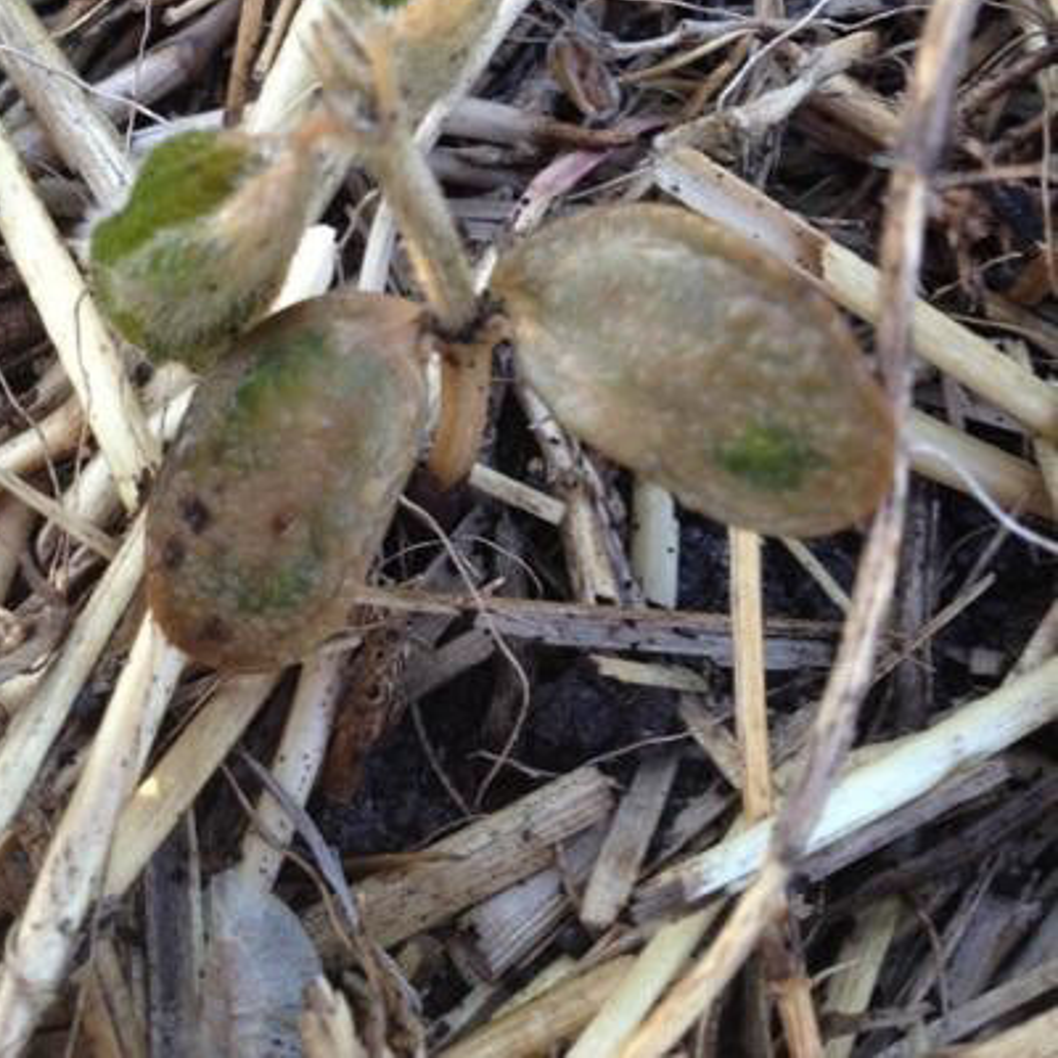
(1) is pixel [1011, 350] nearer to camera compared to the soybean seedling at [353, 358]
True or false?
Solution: false
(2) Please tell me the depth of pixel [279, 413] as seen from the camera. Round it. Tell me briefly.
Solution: Pixel [279, 413] appears at a camera distance of 14 cm.
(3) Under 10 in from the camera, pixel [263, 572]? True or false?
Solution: true
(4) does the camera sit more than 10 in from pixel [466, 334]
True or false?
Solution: false
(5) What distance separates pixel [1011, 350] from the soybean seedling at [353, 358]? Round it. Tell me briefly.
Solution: Measured in 3D, the distance from pixel [1011, 350] to the soybean seedling at [353, 358] is 6 cm.
